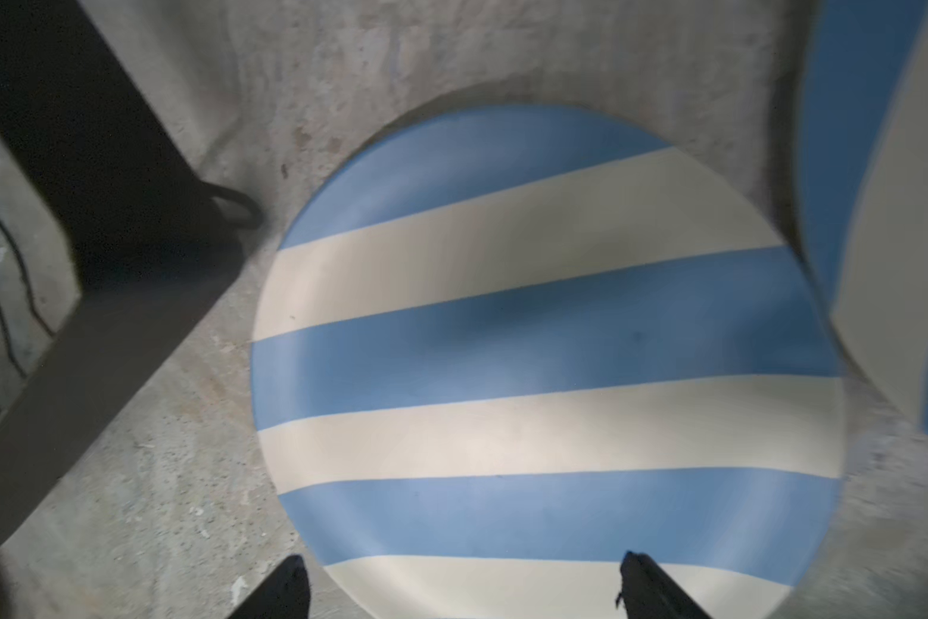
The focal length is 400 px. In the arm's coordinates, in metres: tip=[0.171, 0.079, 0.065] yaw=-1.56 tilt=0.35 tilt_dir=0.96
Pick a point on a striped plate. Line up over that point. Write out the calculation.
Striped plate: at (550, 367)
Spot straight below the gripper: (507, 446)
Error right in the picture ≈ 0.014 m
Error up in the picture ≈ 0.031 m
Picture right, in the arm's axes = (cos(yaw), sin(yaw)) = (cos(-1.56), sin(-1.56)) = (0.011, -1.000)
Picture up, in the arm's axes = (-sin(yaw), cos(yaw)) = (1.000, 0.011)
Move = error right × picture right + error up × picture up = 0.014 × (0.011, -1.000) + 0.031 × (1.000, 0.011) = (0.031, -0.014) m
New position = tip + move = (0.171, 0.079) + (0.031, -0.014) = (0.202, 0.065) m
Length of the move = √(0.031² + (-0.014)²) = 0.034 m
Lined up to begin with (within 0.02 m)? 0.034 ≥ 0.02, so no
